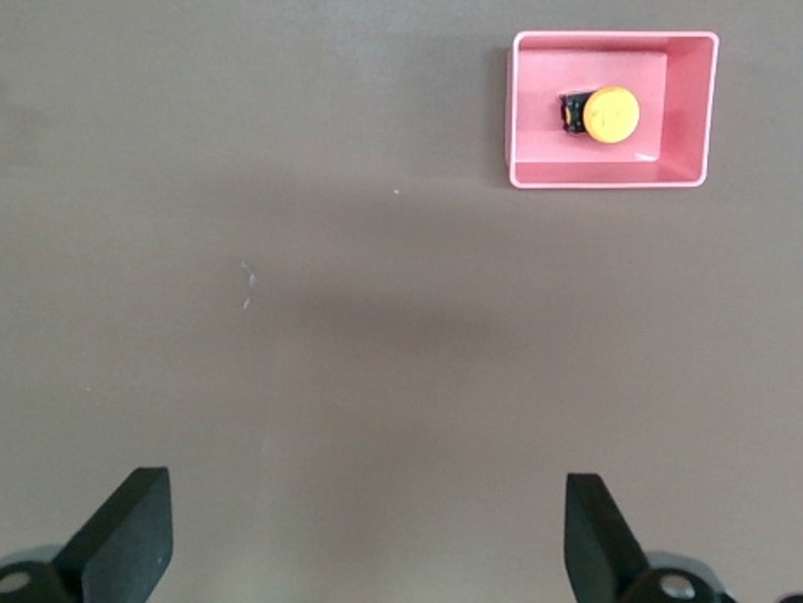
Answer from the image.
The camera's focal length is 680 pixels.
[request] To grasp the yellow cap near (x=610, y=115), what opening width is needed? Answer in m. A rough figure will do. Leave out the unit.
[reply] 0.04
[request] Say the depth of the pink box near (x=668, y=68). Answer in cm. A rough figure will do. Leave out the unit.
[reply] 54
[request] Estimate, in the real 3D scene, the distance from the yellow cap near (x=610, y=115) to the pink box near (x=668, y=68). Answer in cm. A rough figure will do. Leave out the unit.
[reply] 11
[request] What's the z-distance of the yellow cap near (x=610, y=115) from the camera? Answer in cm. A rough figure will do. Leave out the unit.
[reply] 47
